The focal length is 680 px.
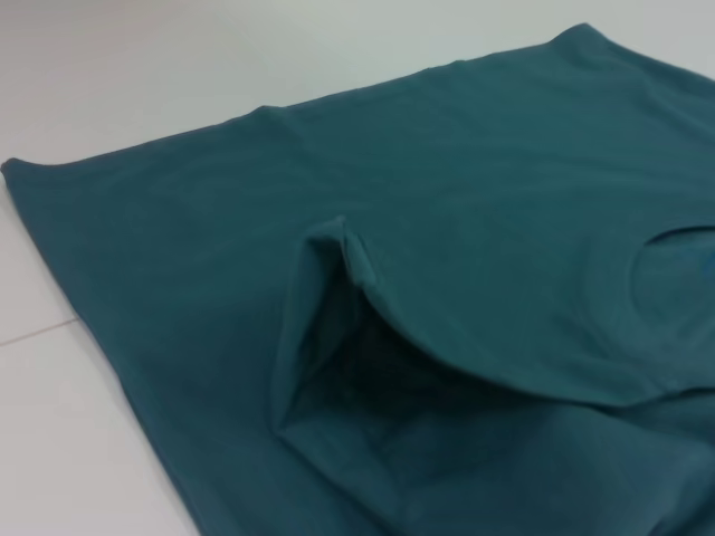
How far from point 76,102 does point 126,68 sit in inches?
2.88

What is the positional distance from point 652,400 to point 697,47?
0.494 m

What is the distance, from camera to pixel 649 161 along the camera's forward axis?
0.460 m

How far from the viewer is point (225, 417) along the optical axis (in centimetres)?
27.9

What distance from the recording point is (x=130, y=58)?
0.599 meters

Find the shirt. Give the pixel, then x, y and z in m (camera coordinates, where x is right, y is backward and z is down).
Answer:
[447, 223], at (0.057, -0.397, -0.029)

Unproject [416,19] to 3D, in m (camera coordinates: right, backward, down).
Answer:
(0.067, -0.701, -0.260)

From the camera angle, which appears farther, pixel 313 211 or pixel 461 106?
pixel 461 106

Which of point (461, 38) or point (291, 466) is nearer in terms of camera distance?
point (291, 466)

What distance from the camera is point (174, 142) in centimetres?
47.4

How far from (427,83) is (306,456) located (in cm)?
38.7

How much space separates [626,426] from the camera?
0.896 feet

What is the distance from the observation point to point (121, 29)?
658mm

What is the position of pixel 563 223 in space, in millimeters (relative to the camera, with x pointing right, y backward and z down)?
(124, -397, -29)

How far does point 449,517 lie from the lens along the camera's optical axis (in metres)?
0.243

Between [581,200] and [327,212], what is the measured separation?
0.511ft

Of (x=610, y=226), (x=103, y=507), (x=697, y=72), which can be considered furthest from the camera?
(x=697, y=72)

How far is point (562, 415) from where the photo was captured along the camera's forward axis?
0.276 m
